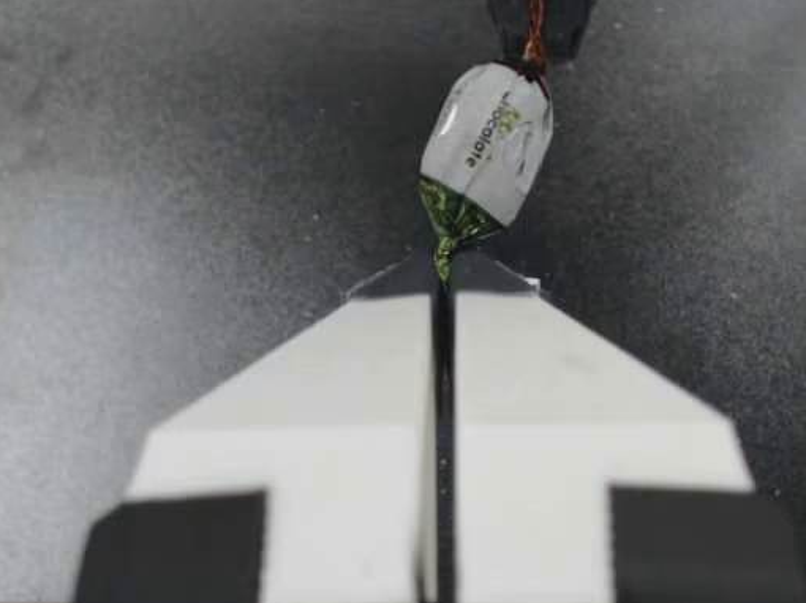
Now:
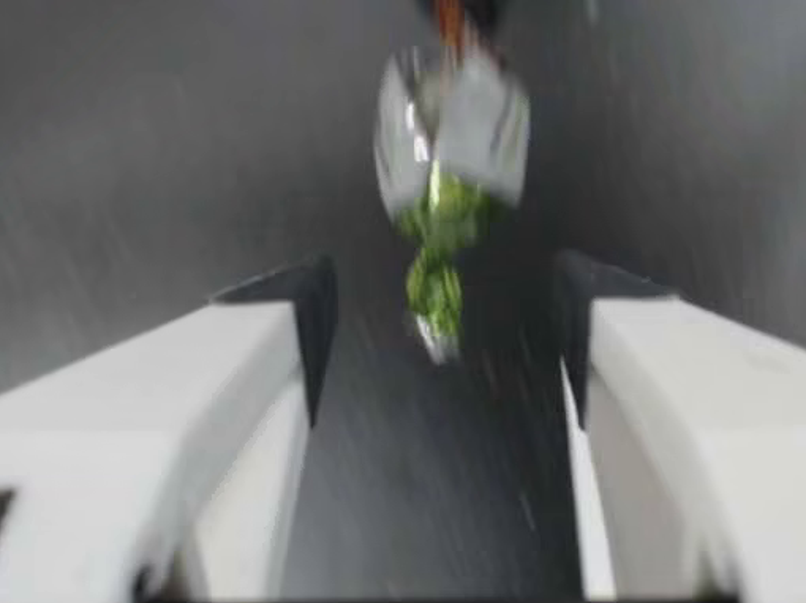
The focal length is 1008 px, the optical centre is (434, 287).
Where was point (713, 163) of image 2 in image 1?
[691, 80]
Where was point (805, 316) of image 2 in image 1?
[755, 255]
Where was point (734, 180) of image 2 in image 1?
[708, 102]
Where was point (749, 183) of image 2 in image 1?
[723, 108]
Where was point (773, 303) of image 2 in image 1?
[727, 238]
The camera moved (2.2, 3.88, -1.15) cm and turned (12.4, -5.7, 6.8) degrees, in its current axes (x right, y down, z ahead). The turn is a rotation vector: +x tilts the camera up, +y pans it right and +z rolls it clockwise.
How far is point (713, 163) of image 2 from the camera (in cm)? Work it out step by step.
Match in image 1: (691, 80)
Lens distortion: small
With the camera's turn undone = (691, 80) rotated by (-12.4, 5.7, -6.8) degrees = (780, 263)
Disparity in y = 263 - 163 = 100 px
Pixels from centre = 263 - 287 = -24 px
Depth = (focal length * move down - pixels from centre * move ahead) / disparity = (1008 * 3.88 - (-24) * (-1.15)) / 100 = (3911.04 - 27.6) / 100 = 3883.44 / 100 = 38.8 cm
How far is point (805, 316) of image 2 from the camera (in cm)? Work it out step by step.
Match in image 1: (755, 255)
Lens distortion: small
With the camera's turn undone = (755, 255) rotated by (-12.4, 5.7, -6.8) degrees = (881, 432)
Disparity in y = 432 - 316 = 116 px
Pixels from centre = 432 - 287 = 145 px
Depth = (focal length * move down - pixels from centre * move ahead) / disparity = (1008 * 3.88 - 145 * (-1.15)) / 116 = (3911.04 - (-166.75)) / 116 = 4077.79 / 116 = 35.2 cm
